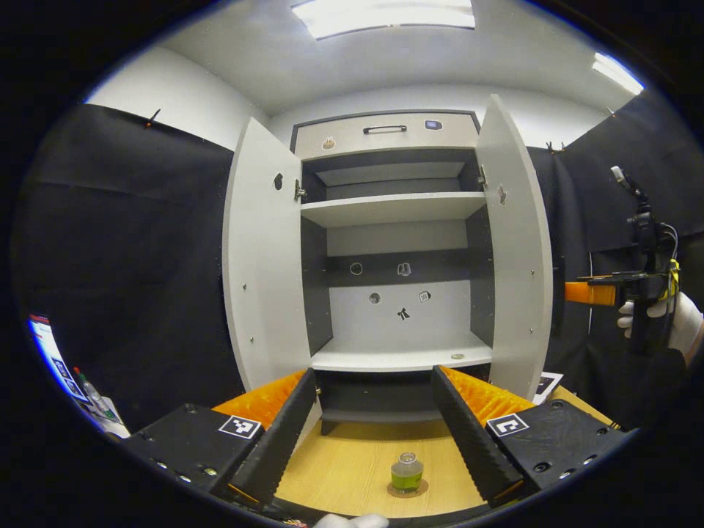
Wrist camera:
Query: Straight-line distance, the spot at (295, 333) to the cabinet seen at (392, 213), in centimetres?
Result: 43.2 centimetres.
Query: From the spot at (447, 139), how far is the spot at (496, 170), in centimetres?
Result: 18.3 centimetres.
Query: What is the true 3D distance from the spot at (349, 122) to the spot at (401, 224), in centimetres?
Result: 40.4 centimetres.
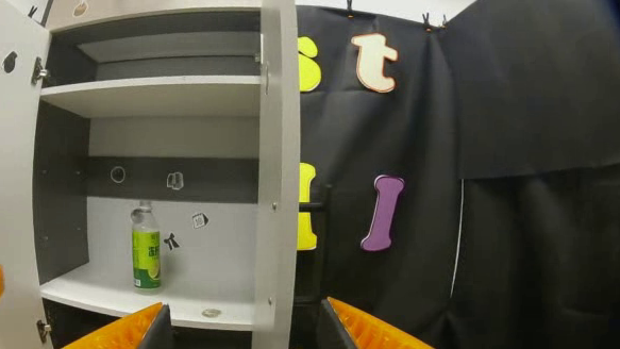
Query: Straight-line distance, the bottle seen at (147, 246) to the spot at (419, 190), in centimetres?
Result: 96.2 centimetres.
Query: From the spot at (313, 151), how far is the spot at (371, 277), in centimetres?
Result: 56.7 centimetres.
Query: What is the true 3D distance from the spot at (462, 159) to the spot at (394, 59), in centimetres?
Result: 51.6 centimetres.
